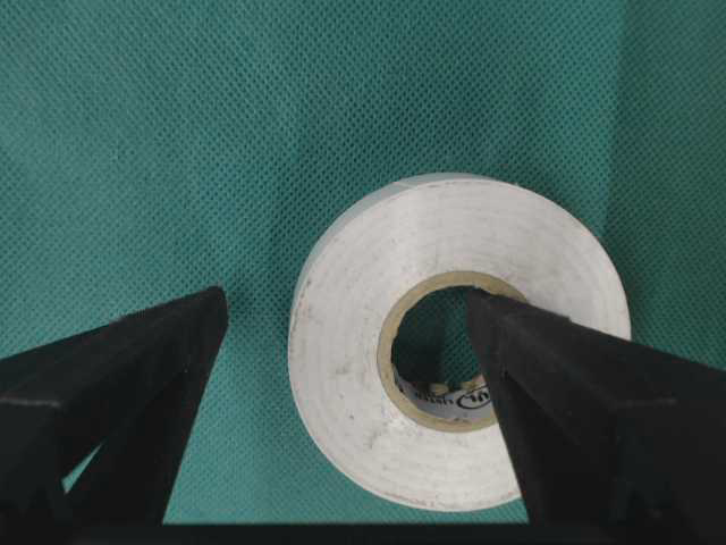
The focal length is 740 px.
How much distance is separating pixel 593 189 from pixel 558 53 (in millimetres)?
33

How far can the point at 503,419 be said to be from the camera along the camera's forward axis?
13.5cm

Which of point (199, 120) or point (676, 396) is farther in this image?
point (199, 120)

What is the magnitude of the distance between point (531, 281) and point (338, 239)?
0.044m

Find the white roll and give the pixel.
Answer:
(461,336)

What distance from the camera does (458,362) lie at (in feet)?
0.600

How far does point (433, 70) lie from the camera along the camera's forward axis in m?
0.169

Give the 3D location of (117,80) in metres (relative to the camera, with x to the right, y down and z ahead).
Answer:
(-0.055, -0.046, 0.165)

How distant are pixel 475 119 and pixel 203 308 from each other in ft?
0.258

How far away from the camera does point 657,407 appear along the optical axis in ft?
0.287

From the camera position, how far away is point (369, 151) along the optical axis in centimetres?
17.2

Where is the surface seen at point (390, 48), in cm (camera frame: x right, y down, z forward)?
(0.7, -5.3, 16.8)

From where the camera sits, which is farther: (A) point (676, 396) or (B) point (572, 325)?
(B) point (572, 325)

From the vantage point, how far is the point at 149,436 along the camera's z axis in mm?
126

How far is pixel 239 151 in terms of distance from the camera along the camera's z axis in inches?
6.70

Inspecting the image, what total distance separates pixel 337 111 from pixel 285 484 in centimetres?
9.3

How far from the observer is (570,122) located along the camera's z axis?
173 millimetres
